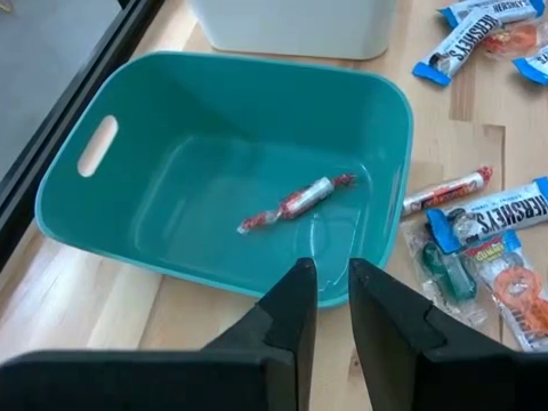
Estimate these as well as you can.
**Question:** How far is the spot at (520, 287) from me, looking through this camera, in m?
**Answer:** 0.210 m, roughly.

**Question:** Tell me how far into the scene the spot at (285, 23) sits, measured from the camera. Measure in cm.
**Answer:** Estimated at 31.6 cm.

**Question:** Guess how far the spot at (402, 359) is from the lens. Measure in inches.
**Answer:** About 2.5 in from the camera.

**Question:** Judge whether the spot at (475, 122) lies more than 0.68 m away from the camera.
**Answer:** nope

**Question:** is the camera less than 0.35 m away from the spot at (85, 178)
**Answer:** yep

